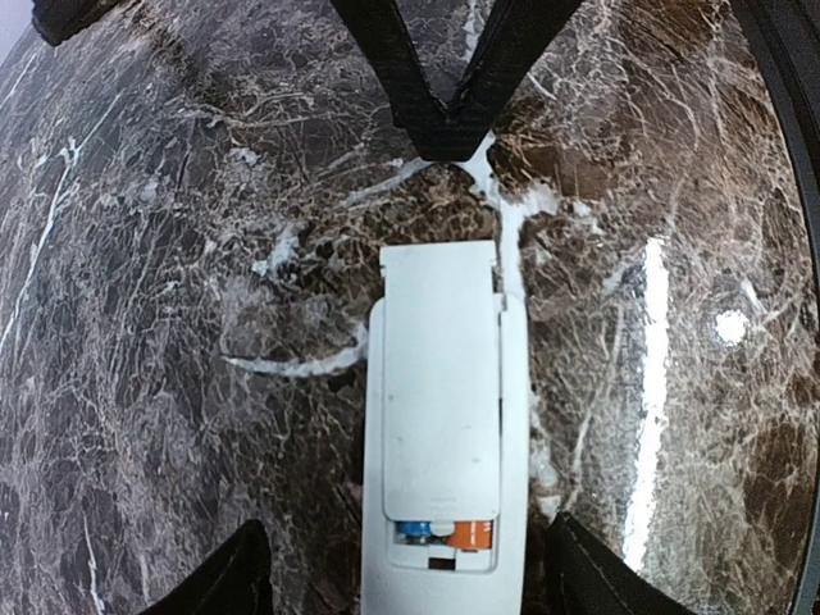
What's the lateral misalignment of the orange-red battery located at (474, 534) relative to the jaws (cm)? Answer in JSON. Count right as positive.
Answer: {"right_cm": 1.3}
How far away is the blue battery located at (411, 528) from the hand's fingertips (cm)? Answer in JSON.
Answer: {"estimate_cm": 1.1}
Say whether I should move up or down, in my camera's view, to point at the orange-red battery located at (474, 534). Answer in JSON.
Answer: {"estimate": "up"}
